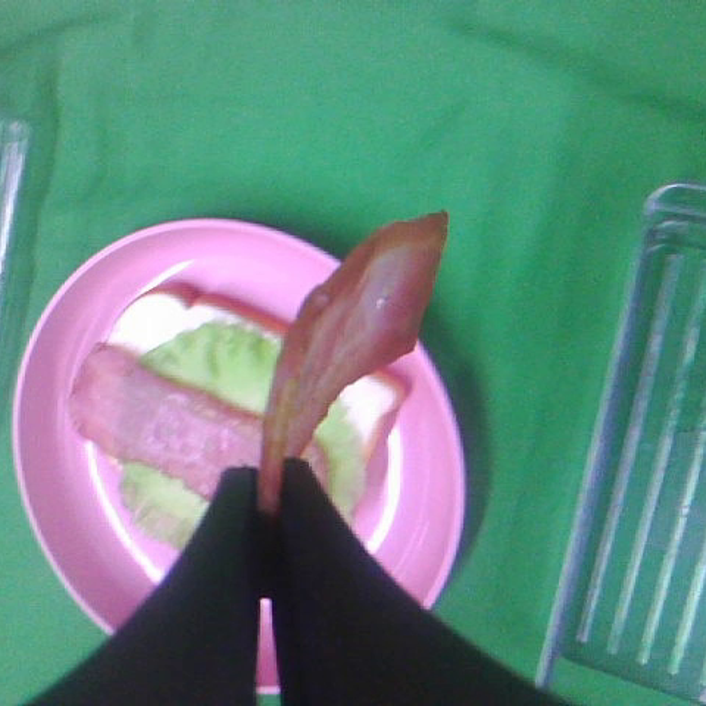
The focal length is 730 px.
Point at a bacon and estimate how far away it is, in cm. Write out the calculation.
Position in the image: (153, 419)
Endpoints: (144, 462), (182, 385)
Size in the image = √((182 − 144)² + (462 − 385)²) = 86 px
Real size ≈ 4.0 cm
Distance = focal length × real size ÷ size in the image = 730 × 4.0 ÷ 86 = 34.0 cm
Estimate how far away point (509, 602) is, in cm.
31.2
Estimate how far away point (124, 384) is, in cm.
33.3
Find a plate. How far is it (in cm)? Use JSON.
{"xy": [408, 518], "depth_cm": 31.6}
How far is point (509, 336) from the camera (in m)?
0.31
